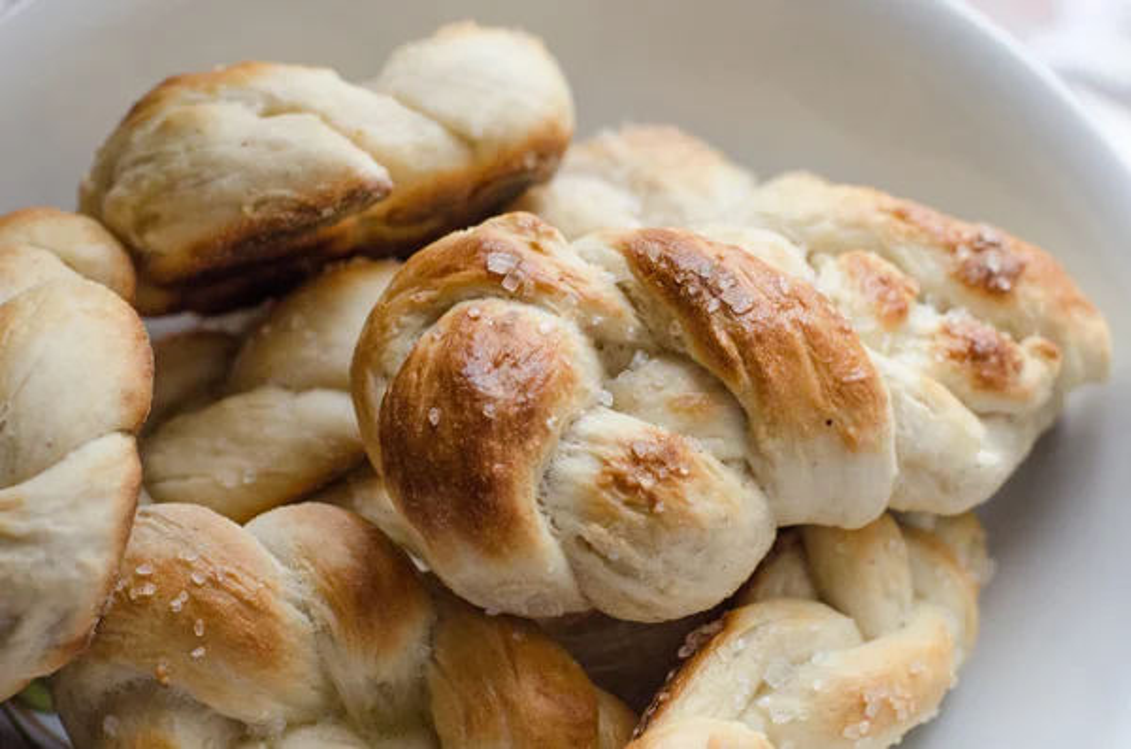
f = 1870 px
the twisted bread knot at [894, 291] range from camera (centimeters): 32.7
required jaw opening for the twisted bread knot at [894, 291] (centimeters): 5.3
